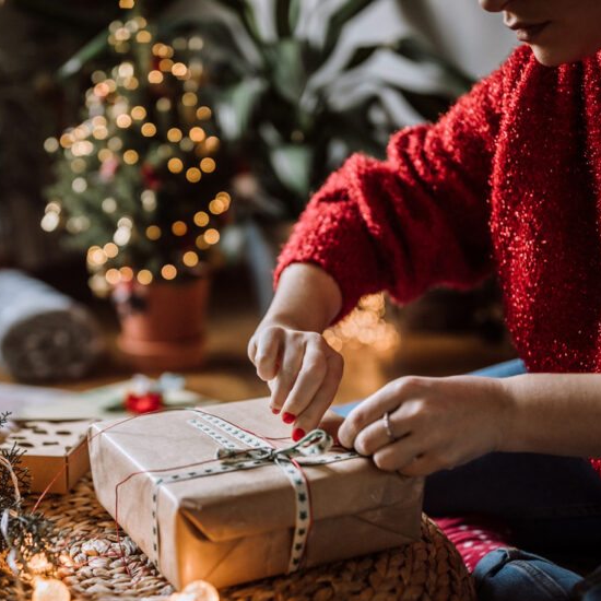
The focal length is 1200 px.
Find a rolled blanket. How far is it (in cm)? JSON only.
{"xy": [26, 327], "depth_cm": 236.1}
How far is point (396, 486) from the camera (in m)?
0.989
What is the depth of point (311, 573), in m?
1.003
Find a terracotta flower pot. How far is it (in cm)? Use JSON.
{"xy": [163, 323], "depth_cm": 246.5}
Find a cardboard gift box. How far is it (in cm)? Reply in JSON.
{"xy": [243, 494], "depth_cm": 94.9}
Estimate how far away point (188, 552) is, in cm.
95.2
